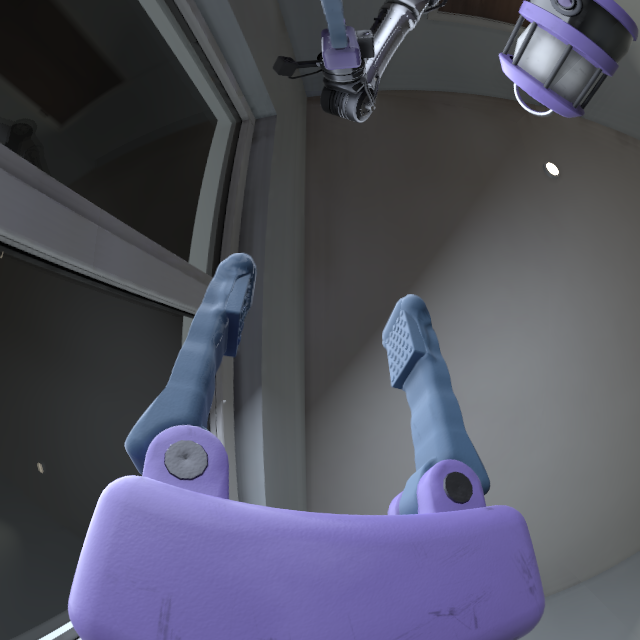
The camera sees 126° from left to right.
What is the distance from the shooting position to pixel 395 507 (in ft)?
0.228

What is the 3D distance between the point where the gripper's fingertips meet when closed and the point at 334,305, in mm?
1122

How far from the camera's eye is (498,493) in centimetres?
98.0

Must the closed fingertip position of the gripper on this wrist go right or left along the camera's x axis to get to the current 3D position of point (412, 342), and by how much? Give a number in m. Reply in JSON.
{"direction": "right", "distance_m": 0.034}

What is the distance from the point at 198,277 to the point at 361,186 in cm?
103.8

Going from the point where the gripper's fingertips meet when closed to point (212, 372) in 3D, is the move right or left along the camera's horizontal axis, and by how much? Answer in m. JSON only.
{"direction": "left", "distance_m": 0.032}

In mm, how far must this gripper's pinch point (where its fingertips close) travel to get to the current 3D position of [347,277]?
1151

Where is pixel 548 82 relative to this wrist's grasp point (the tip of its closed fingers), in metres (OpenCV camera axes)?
(0.274, -0.279, 0.053)

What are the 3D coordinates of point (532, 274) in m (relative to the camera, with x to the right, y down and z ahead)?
(1.007, -0.216, 1.117)

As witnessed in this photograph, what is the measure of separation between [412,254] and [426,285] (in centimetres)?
15.4

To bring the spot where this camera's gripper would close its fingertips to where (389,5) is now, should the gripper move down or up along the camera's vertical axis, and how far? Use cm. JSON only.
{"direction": "up", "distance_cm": 50.9}

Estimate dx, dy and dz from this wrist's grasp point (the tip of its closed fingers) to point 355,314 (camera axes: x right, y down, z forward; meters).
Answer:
(0.149, -0.015, 1.097)

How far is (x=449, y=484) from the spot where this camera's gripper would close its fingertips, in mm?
96

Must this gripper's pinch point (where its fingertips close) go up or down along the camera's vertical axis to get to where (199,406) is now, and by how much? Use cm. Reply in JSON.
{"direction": "down", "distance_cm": 3.0}

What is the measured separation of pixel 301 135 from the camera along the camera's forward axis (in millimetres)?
1330

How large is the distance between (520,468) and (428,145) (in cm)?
168.5

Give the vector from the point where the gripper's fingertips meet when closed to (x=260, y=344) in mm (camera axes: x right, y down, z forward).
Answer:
(-159, 73, 621)

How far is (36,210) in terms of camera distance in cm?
19.9

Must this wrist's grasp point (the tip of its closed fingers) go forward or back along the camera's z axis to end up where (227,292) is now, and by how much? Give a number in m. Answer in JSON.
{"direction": "back", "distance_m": 0.033}

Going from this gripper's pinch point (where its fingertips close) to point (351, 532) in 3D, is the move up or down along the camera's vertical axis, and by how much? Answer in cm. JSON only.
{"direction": "down", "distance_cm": 4.2}
